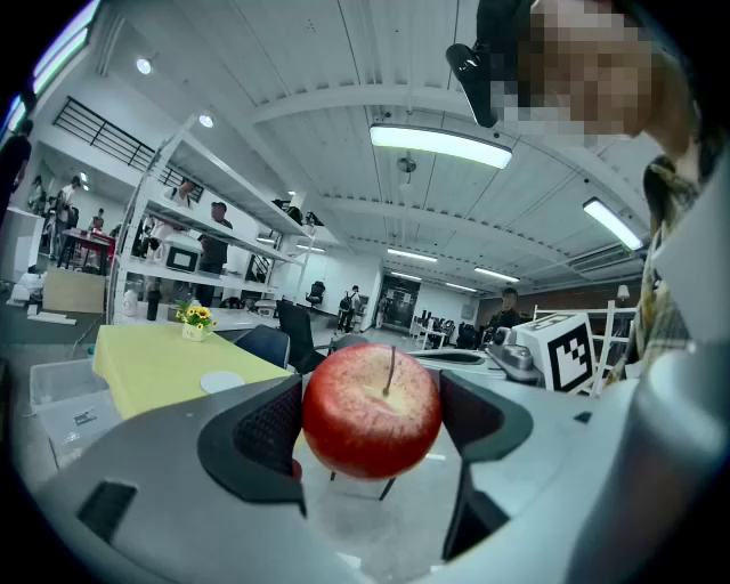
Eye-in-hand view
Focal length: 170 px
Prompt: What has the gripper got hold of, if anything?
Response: It is holding a red apple with a stem.

Prompt: Say whether the spot at <315, 202> sits closer to the lens than the spot at <405, 186> does. Reply YES or NO.
Response: NO.

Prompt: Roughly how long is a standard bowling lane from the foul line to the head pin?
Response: About 18 metres (60 feet)

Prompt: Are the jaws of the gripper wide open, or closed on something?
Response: The gripper is closed on something.

Prompt: How far is the apple at <371, 411> from where the picture was taken?
Response: 8 centimeters.

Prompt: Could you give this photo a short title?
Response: A wrist camera's workshop view

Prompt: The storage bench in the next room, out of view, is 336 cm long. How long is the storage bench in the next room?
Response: The storage bench is 336 cm long.

